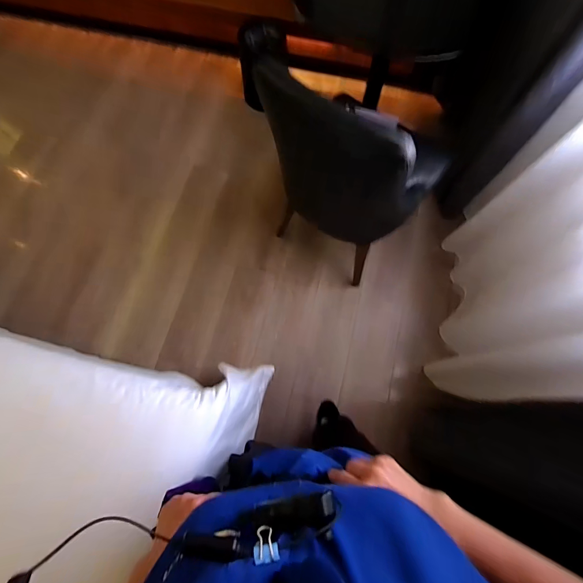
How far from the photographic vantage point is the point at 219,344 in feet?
4.57

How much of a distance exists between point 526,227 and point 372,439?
0.91 metres

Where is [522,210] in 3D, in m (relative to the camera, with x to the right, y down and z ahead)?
(0.720, -0.253, 1.005)

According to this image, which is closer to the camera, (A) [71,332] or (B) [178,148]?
(A) [71,332]

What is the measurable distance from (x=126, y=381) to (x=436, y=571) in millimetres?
823

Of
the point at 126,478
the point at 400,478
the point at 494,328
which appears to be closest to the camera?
the point at 400,478

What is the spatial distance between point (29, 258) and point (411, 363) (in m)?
1.82

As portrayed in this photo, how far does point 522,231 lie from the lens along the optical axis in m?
0.99

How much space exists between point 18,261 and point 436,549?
1.92 meters

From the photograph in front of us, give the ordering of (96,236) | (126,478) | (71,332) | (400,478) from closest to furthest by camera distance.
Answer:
1. (400,478)
2. (126,478)
3. (71,332)
4. (96,236)

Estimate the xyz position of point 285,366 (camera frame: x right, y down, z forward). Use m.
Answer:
(-0.025, 0.314, 1.355)

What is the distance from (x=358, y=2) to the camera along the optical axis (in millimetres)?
1709

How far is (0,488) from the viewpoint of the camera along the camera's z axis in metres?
0.90

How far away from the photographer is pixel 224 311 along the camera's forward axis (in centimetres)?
146.9

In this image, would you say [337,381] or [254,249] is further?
[254,249]

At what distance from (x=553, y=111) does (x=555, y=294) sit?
2.097 feet

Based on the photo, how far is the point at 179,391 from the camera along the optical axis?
0.88 m

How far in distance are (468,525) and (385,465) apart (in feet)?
0.33

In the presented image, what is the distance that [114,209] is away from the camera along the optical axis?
1.58m

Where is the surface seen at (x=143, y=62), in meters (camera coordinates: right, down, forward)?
(-0.922, -1.425, 2.007)

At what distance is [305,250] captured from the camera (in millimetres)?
1524

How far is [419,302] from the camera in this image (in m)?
1.45

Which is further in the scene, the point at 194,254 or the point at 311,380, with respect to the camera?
the point at 194,254
